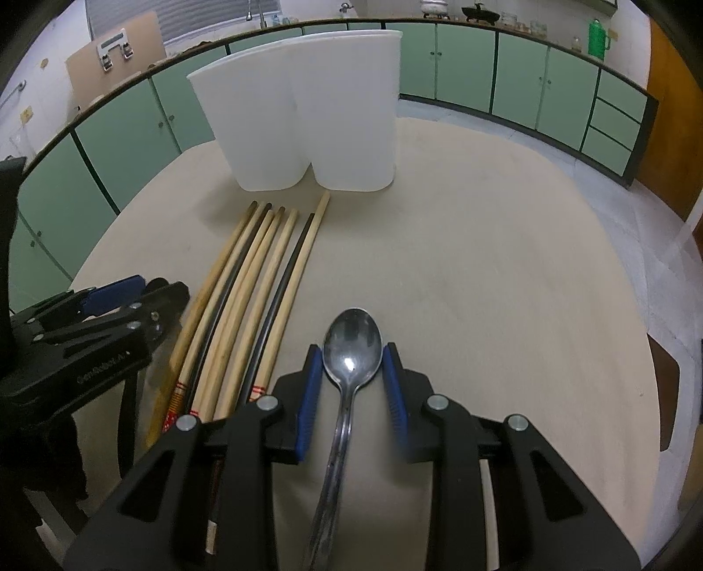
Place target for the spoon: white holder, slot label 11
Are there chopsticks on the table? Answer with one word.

Yes

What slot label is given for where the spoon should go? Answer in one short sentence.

The spoon should go in the slot labelled 11.

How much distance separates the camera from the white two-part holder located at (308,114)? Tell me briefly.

The white two-part holder located at (308,114) sits about 0.151 m away.

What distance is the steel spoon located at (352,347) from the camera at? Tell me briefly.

Maybe 0.123 m.

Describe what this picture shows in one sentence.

A robot gripper is positioned around a metal spoon on a round table, with a row of chopsticks and a white two-part holder nearby and green kitchen cabinets behind.

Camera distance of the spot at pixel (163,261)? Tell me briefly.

Looks like 0.183 m.

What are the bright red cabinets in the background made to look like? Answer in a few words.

The cabinets are green, not red.

